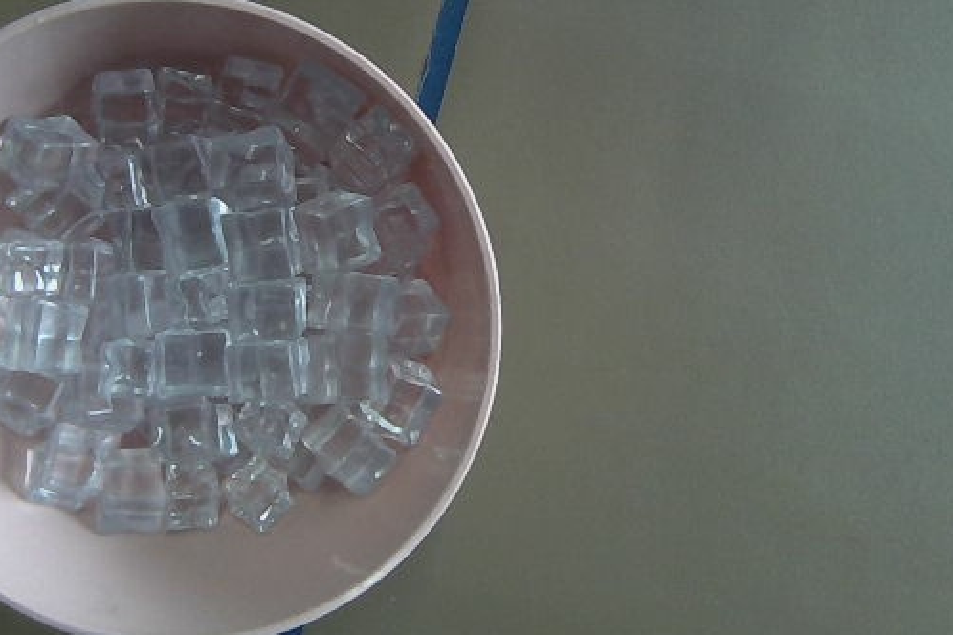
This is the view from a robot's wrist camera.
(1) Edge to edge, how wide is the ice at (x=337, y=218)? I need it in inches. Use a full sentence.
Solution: Measured across, the ice at (x=337, y=218) comes to 0.9 inches.
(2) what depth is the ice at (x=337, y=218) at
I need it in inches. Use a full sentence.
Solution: The ice at (x=337, y=218) has a depth from the camera of 11.8 inches.
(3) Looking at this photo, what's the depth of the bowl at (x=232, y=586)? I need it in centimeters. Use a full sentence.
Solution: The bowl at (x=232, y=586) is at a depth of 30.4 centimeters.
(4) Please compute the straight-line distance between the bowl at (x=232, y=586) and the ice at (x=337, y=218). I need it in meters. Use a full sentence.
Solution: In the real scene, the bowl at (x=232, y=586) and the ice at (x=337, y=218) are separated by 0.132 meters, point to point.
